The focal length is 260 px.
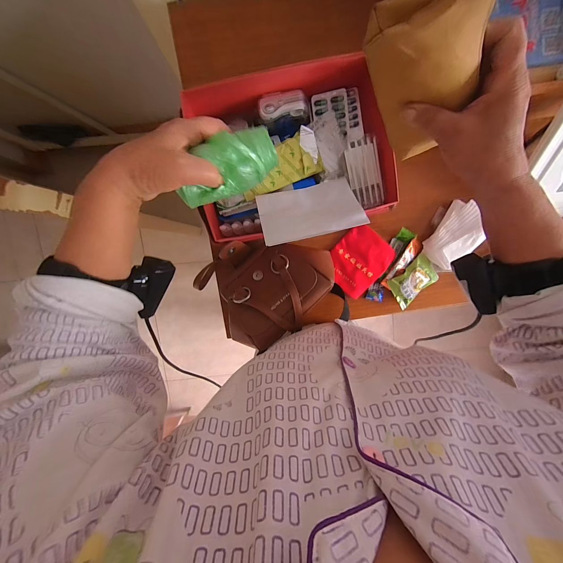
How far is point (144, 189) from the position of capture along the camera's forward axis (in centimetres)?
24.2

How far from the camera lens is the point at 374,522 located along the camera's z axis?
131 mm

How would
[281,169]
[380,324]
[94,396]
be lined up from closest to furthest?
[94,396]
[281,169]
[380,324]

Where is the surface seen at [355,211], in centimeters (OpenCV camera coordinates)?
(10.6, -10.0, 36.8)

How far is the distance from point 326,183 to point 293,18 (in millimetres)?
309

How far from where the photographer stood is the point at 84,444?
186 mm

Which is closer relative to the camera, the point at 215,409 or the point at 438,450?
the point at 438,450

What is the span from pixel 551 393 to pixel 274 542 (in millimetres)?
281

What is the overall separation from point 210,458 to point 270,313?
0.757 ft

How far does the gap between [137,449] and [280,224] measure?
0.964 ft

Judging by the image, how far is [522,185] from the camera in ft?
0.779

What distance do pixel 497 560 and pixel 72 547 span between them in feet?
0.694

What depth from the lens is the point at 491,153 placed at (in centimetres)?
23.2

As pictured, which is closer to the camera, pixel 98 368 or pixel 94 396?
pixel 94 396

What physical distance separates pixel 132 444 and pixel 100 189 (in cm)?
21.5

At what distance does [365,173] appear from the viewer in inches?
15.55

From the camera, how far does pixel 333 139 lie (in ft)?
1.369

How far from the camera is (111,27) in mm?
931

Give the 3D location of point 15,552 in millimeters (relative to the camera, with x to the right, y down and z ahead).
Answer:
(-143, 145, 138)

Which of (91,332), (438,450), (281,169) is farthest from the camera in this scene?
(281,169)

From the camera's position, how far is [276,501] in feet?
0.493

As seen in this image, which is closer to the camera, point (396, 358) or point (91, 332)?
point (91, 332)

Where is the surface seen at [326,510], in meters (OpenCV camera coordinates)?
(0.026, 0.132, 0.147)
